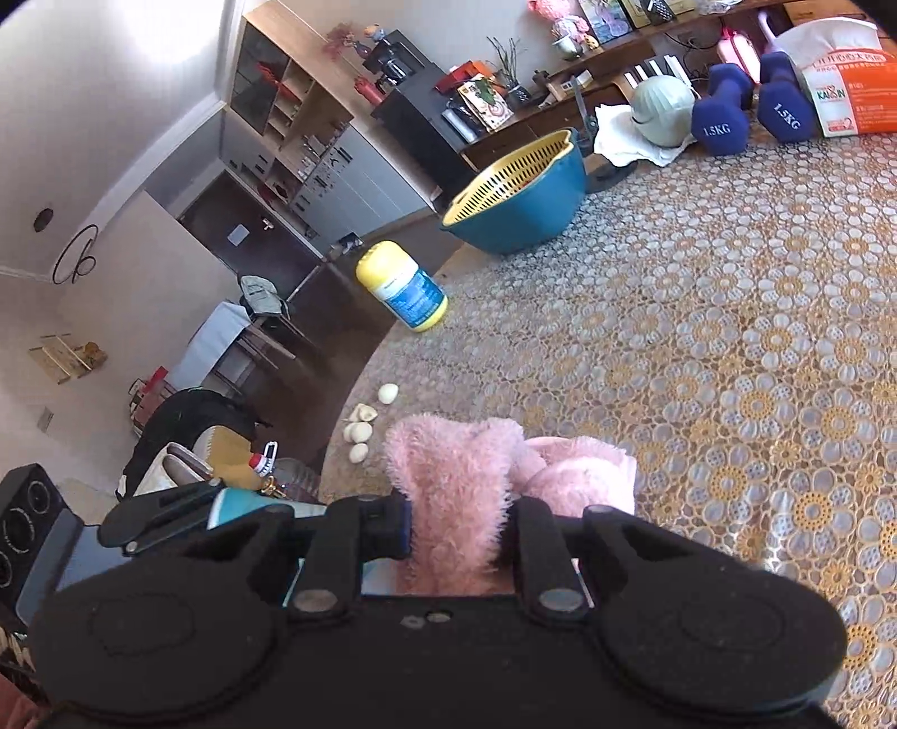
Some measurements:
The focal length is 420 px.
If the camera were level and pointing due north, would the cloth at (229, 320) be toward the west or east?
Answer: West.
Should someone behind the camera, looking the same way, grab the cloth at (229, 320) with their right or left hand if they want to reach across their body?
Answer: Right.
